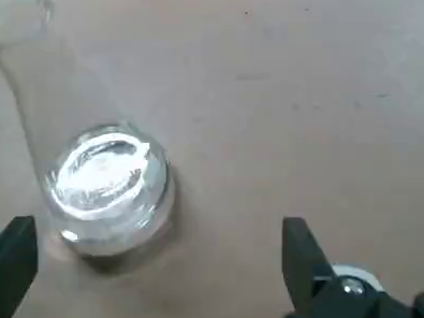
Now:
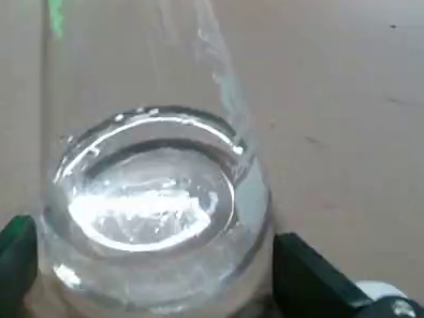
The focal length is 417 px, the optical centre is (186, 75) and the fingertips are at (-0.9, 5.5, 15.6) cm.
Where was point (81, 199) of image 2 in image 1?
[65, 194]
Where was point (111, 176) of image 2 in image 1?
[77, 176]
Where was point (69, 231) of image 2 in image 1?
[64, 213]
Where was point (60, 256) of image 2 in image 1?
[62, 226]
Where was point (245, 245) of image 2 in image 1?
[158, 191]
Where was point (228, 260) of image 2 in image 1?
[150, 201]
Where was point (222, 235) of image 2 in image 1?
[144, 190]
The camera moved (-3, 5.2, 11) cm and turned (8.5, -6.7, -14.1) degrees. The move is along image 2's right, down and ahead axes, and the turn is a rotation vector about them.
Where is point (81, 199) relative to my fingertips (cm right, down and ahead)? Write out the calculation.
In image 1: (65, 194)
Lens distortion: small
With the camera's turn undone = (65, 194) rotated by (-8.5, 6.7, 14.1) degrees = (78, 230)
Shift in y = 230 - 199 = 31 px
Pixels from centre = 230 - 75 = 155 px
Depth = (focal length * move down - pixels from centre * move ahead) / shift = (417 * 5.2 - 155 * 11) / 31 = (2168.4 - 1705) / 31 = 463.4 / 31 = 14.9 cm
Right of the camera = (x - centre x) * depth / focal length = (81 - 186) * 14.9 / 417 = -3.8 cm
Down from the camera = (y - centre y) * depth / focal length = (199 - 75) * 14.9 / 417 = 4.4 cm
Offset = (right, down, depth) - fingertips = (-3.8, 4.4, 14.9) - (-0.9, 5.5, 15.6) = (-2.9, -1.1, -0.7) cm
Between the fingers? maybe
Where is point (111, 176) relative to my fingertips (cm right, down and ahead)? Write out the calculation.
In image 1: (77, 176)
Lens distortion: small
With the camera's turn undone = (77, 176) rotated by (-8.5, 6.7, 14.1) degrees = (95, 215)
Shift in y = 215 - 176 = 39 px
Pixels from centre = 215 - 75 = 140 px
Depth = (focal length * move down - pixels from centre * move ahead) / shift = (417 * 5.2 - 140 * 11) / 39 = (2168.4 - 1540) / 39 = 628.4 / 39 = 16.1 cm
Right of the camera = (x - centre x) * depth / focal length = (111 - 186) * 16.1 / 417 = -2.9 cm
Down from the camera = (y - centre y) * depth / focal length = (176 - 75) * 16.1 / 417 = 3.9 cm
Offset = (right, down, depth) - fingertips = (-2.9, 3.9, 16.1) - (-0.9, 5.5, 15.6) = (-2.0, -1.6, 0.5) cm
Between the fingers? maybe
